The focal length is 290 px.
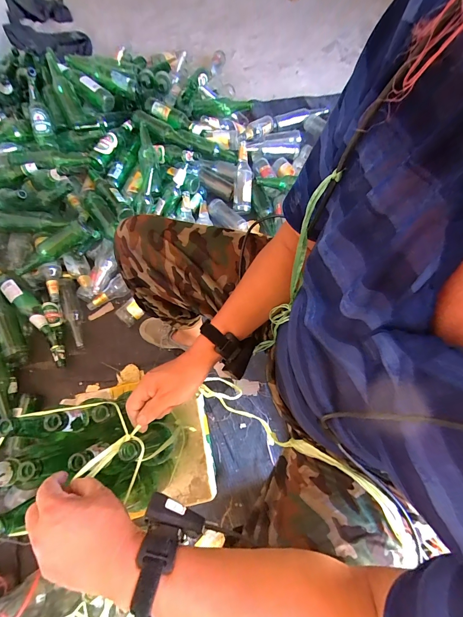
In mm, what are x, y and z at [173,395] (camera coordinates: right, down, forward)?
(-82, 124, 418)

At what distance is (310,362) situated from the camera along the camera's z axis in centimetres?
33.9

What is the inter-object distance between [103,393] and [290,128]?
55.23 inches

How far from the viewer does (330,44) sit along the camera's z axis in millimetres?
1761

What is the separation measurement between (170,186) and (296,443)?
0.965m

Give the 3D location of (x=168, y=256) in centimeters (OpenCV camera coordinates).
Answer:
(-10.3, -8.5, 48.0)

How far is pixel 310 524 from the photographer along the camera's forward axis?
36.6cm

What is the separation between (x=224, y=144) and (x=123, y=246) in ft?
3.164

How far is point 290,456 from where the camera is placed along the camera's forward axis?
1.569 ft

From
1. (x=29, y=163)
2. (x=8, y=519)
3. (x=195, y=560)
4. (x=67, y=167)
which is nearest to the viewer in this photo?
(x=195, y=560)

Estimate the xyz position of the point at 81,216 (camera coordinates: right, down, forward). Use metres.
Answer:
(-0.521, -0.320, 1.023)

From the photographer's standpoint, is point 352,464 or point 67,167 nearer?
point 352,464

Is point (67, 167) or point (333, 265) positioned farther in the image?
point (67, 167)

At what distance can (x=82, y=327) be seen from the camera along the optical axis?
0.991 metres

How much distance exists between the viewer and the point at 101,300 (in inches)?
39.71

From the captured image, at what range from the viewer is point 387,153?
20.9 cm

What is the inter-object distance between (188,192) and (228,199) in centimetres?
18.5

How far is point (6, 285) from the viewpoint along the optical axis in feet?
3.055

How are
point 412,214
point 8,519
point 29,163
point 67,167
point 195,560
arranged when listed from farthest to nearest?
point 67,167, point 29,163, point 8,519, point 195,560, point 412,214

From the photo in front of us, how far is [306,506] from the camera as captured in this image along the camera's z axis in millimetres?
388

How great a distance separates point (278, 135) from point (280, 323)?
4.019 ft

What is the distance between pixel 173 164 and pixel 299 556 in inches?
49.32

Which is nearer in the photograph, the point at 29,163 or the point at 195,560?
the point at 195,560
